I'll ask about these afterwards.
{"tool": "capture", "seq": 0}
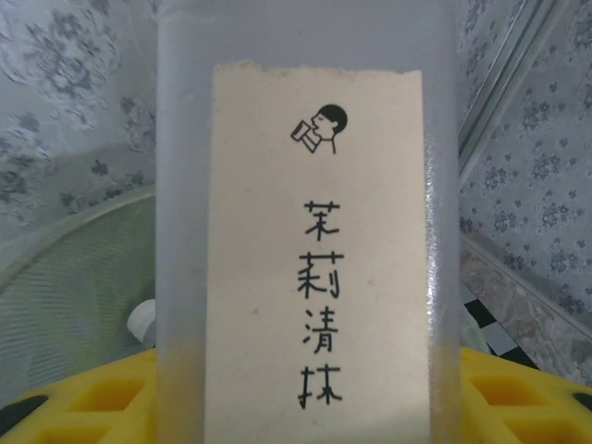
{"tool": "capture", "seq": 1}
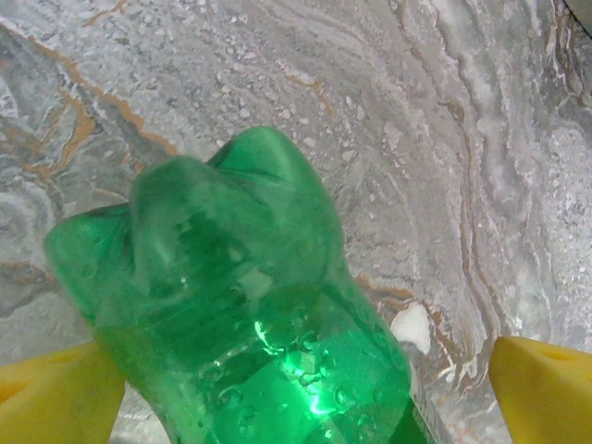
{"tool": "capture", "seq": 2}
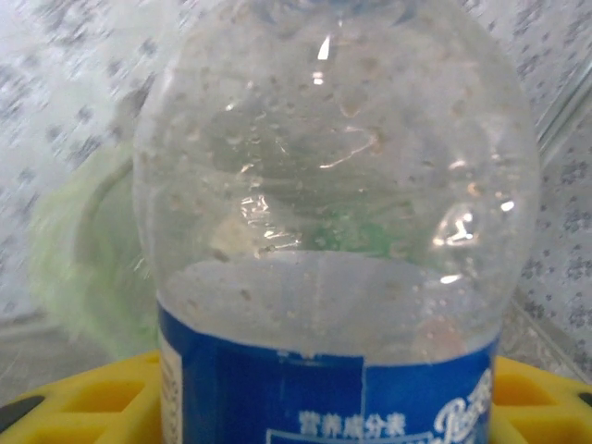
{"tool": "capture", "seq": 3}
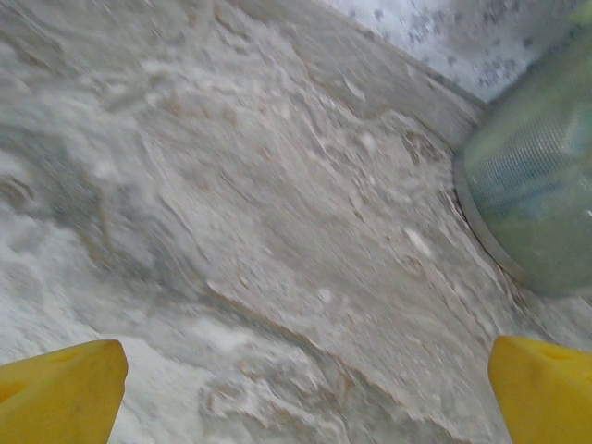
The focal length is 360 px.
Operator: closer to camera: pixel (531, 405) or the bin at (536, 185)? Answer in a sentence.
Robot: Pixel (531, 405) sits closer.
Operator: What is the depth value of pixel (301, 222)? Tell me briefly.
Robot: About 288 millimeters.
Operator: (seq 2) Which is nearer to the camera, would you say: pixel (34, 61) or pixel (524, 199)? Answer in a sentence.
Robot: That's pixel (34, 61).
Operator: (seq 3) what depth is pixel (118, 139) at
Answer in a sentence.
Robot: It's roughly 257 millimeters from the lens.
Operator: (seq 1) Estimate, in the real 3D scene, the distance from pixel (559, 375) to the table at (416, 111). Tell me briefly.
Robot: 106 millimeters or so.
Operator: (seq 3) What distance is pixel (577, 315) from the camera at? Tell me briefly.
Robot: Roughly 376 millimeters.
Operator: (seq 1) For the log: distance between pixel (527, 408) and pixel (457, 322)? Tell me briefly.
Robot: Around 74 millimeters, point to point.
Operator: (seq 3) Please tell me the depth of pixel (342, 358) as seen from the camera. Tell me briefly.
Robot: 252 millimeters from the camera.
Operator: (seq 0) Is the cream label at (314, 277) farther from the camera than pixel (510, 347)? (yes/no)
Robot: No
